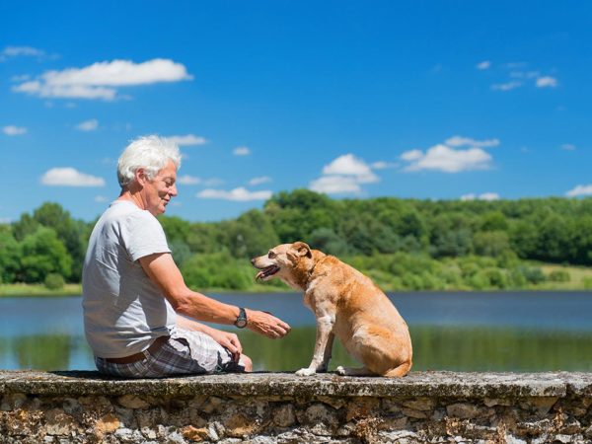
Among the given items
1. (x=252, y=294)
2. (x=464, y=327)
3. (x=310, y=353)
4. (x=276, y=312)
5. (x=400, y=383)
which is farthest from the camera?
(x=252, y=294)

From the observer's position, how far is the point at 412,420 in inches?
194

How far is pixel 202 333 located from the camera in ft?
18.2

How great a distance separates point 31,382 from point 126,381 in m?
0.61

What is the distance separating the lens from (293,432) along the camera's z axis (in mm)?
4934

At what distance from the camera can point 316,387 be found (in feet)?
15.9

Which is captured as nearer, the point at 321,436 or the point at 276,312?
the point at 321,436

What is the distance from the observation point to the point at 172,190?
511 cm

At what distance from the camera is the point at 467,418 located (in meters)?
4.92

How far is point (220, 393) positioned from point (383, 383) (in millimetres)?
981

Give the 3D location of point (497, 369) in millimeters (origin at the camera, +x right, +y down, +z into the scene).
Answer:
(5493, 4015, 22203)

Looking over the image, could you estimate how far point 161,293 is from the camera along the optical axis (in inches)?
193

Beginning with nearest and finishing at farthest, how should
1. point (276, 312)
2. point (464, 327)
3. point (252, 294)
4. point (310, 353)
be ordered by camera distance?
point (310, 353), point (464, 327), point (276, 312), point (252, 294)

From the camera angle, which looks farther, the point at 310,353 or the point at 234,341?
the point at 310,353

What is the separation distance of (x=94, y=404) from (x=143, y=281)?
0.85m

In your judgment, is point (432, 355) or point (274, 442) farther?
point (432, 355)

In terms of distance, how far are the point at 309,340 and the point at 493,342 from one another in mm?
7004

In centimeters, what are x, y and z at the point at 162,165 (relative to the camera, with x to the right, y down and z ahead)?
(-81, -35, 496)

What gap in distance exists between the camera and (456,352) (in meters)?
26.6

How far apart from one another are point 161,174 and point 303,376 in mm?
1535

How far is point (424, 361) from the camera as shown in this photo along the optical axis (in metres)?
23.1

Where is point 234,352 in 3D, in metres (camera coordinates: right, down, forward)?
(-0.42, 0.90, 5.59)

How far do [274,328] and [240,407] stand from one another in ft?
1.72
